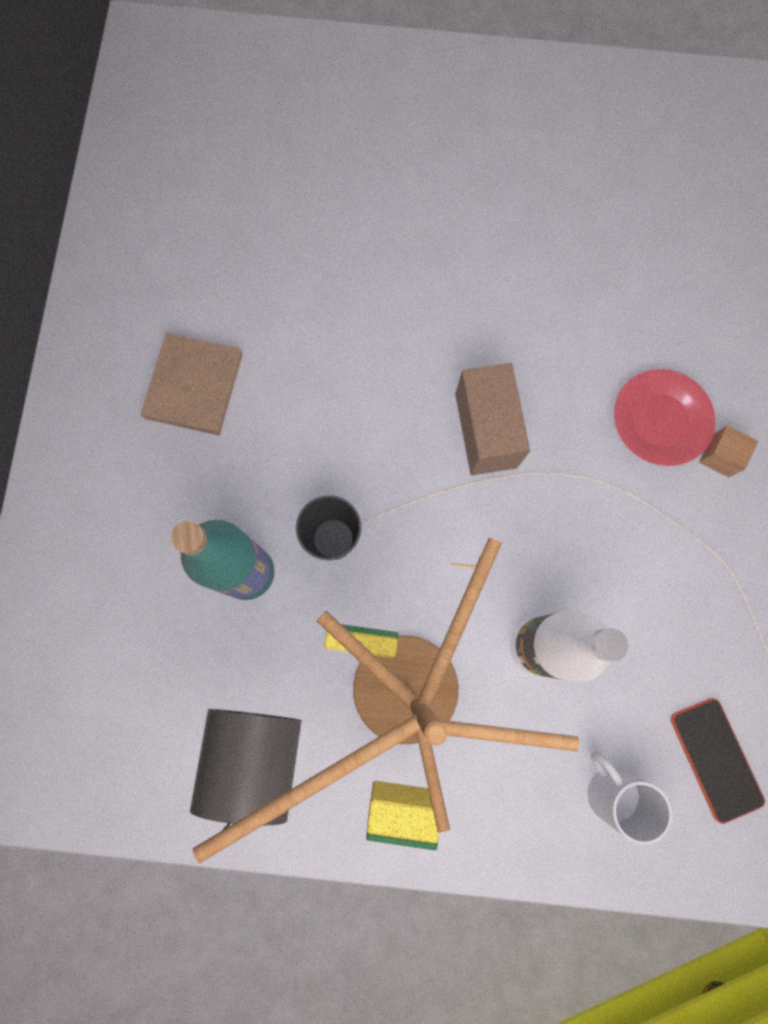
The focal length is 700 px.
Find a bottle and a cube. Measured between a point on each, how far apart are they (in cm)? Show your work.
Bottle: at (566, 646), depth ~ 70.9 cm
Cube: at (729, 451), depth ~ 93.7 cm
Offset in the image plane ~ 35.4 cm
Depth offset = 93.7 - 70.9 = 22.8 cm
Distance = sqrt(offset in the image plane**2 + depth offset**2) = sqrt(35.4**2 + 22.8**2) = 42.1 cm
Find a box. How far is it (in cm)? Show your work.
Position in the image: (491, 419)
Opposite edges: (482, 367), (501, 470)
Size in pixels = sqrt((501 - 482)**2 + (470 - 367)**2) = 105 px
Physical size ~ 14.0 cm
Depth = focal length * physical size / size in pixels = 700 * 14.0 / 105 = 93.3 cm
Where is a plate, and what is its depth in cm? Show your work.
Position in the image: (664, 417)
Opposite edges: (614, 417), (715, 417)
Size in pixels = 715 - 614 = 101 px
Physical size ~ 14.2 cm
Depth = focal length * physical size / size in pixels = 700 * 14.2 / 101 = 98.4 cm
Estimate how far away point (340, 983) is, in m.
1.681
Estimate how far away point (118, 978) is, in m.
1.680
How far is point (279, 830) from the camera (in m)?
0.883
